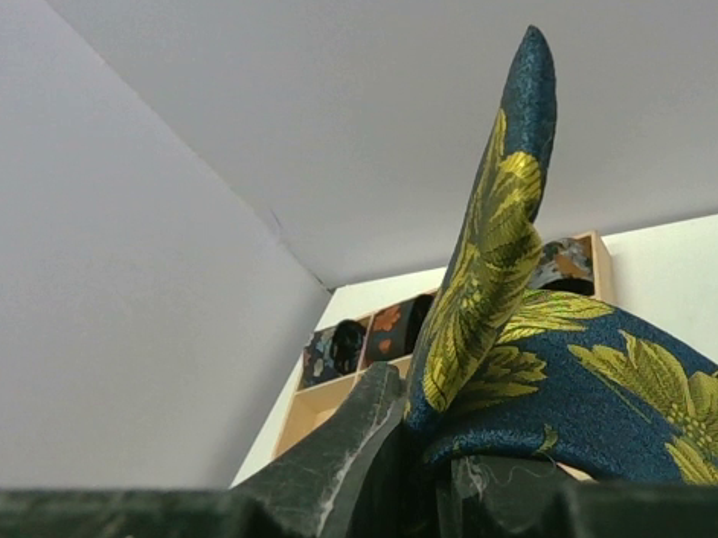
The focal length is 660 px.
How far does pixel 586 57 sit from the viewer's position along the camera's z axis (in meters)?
0.66

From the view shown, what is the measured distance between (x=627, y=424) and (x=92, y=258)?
2.908 feet

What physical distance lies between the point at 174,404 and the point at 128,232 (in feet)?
0.81

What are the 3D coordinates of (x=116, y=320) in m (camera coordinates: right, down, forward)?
(-0.319, 0.070, 0.913)

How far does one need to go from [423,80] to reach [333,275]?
0.46 meters

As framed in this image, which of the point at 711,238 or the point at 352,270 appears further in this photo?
the point at 352,270

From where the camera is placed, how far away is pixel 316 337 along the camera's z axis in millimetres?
954

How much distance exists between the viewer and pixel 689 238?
73.2 centimetres

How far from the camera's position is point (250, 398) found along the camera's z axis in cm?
104.3

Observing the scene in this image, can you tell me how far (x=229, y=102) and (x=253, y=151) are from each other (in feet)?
0.28

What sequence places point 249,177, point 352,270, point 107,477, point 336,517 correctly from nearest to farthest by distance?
point 336,517, point 107,477, point 249,177, point 352,270

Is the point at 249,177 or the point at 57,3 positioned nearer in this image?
the point at 57,3

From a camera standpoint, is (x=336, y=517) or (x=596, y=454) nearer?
(x=336, y=517)

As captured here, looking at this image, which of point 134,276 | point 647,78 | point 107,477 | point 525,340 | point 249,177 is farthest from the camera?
point 249,177

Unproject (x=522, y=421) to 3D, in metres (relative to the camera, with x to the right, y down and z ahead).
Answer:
(0.025, 0.024, 0.100)

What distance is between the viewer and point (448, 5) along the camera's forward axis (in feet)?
2.23

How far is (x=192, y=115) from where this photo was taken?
975 mm

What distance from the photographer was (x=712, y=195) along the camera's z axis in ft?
2.36

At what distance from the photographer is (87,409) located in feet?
2.84

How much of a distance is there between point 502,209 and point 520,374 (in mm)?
41

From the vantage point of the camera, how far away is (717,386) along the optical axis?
12.8 centimetres

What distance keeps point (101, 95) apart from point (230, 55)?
0.21 meters

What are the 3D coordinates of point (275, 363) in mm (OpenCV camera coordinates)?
(-133, 154, 1090)
